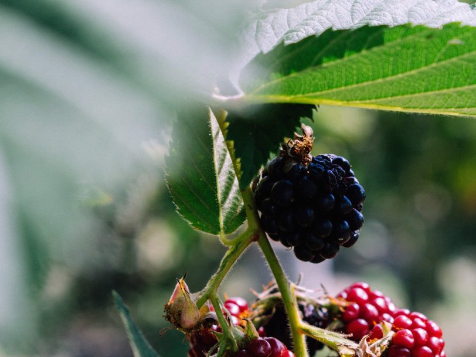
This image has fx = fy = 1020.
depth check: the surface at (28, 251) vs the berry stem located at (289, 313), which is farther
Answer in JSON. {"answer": "berry stem located at (289, 313)"}
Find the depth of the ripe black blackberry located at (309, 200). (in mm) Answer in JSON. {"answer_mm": 193}
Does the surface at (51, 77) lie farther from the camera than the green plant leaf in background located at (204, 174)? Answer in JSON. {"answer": false}
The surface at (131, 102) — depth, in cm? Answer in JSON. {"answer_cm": 10}
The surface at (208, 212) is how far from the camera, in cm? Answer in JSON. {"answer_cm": 19}
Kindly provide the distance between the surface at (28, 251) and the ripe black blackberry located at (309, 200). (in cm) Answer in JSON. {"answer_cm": 10}
